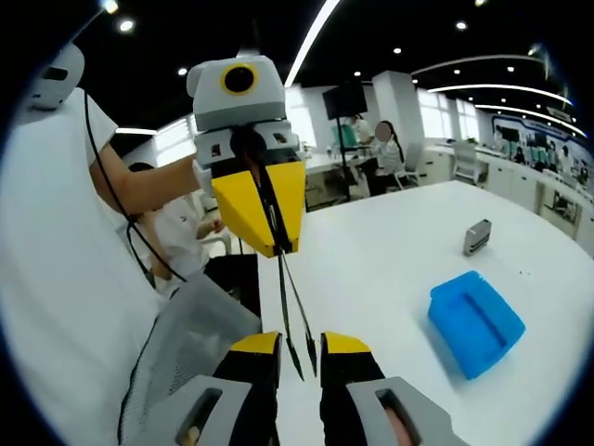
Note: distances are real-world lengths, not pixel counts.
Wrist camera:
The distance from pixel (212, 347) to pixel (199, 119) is 29.8 cm.
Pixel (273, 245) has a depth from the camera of 8.4 cm.
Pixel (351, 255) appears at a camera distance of 47.2 cm.
